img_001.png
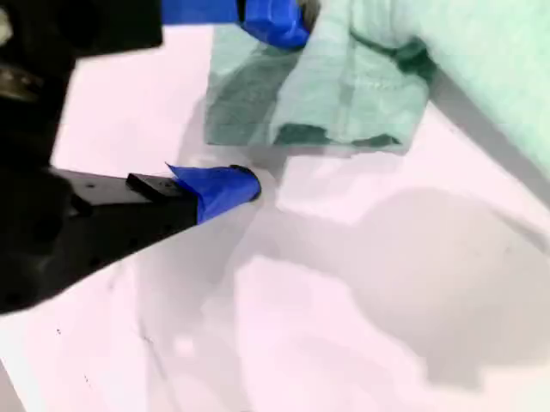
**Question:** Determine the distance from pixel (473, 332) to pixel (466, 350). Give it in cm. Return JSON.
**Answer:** {"result_cm": 0.5}

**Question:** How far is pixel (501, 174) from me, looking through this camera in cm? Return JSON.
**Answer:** {"result_cm": 7.7}

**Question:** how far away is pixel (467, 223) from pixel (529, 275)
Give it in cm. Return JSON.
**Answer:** {"result_cm": 1.6}

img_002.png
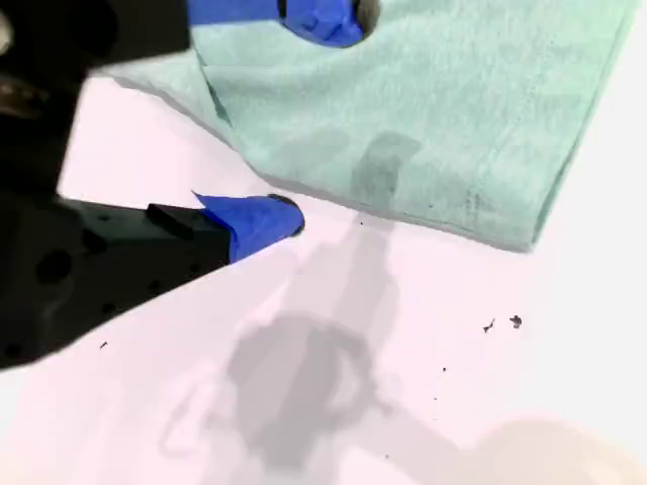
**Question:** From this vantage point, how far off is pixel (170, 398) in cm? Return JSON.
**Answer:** {"result_cm": 18.7}

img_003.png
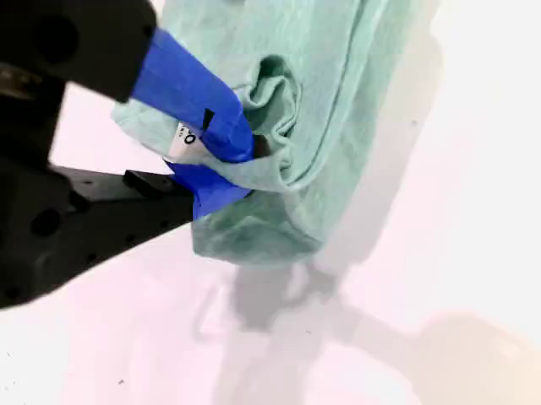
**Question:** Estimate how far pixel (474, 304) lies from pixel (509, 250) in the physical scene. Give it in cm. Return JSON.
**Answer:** {"result_cm": 2.4}

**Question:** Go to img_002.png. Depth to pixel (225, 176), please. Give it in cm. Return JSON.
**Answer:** {"result_cm": 20.9}

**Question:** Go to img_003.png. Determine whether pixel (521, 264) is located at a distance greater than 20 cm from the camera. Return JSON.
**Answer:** {"result": false}

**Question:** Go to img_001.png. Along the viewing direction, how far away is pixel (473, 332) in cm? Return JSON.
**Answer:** {"result_cm": 8.4}

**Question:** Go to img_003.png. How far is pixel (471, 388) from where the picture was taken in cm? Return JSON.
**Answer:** {"result_cm": 13.1}

